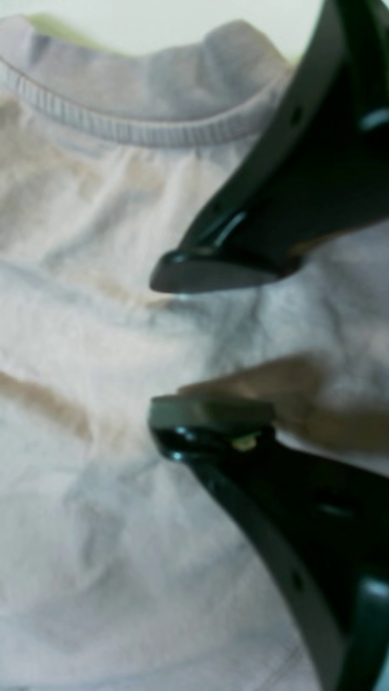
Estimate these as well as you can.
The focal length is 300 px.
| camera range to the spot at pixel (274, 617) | 5.4 inches |
